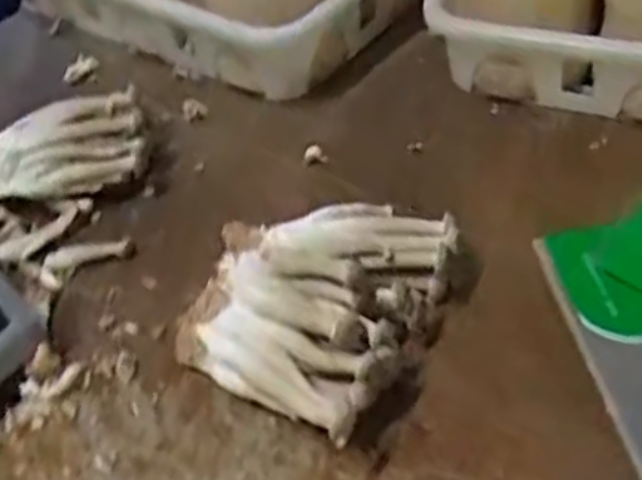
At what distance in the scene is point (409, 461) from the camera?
570 millimetres

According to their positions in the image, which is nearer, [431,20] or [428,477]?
[428,477]

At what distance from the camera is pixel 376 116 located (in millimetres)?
921

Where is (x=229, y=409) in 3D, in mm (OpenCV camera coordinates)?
(-64, 118, 611)

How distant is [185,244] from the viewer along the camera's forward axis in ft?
2.544

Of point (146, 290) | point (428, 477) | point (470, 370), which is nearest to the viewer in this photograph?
point (428, 477)

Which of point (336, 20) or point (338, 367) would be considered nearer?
point (338, 367)

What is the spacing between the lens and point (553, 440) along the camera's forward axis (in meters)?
0.570

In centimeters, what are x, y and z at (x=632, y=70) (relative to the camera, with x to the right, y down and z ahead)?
(26.8, -14.6, 75.2)

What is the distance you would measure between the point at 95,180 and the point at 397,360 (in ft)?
1.091

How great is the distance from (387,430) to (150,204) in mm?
322

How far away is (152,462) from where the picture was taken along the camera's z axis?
594 millimetres

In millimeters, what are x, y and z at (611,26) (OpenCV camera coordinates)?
(255, -188, 768)

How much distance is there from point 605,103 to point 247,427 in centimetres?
45.7

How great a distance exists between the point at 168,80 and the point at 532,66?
381mm

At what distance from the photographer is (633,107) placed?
76.6 cm

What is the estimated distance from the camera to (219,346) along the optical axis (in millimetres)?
608

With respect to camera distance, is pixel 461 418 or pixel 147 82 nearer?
pixel 461 418

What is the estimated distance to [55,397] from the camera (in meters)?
0.637

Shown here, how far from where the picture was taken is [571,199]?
85.8 cm

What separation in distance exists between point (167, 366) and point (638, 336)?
0.342 meters

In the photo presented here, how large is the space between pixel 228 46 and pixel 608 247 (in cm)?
41.1

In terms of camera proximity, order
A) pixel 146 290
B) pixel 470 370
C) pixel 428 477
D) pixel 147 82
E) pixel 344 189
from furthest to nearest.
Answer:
1. pixel 147 82
2. pixel 344 189
3. pixel 146 290
4. pixel 470 370
5. pixel 428 477
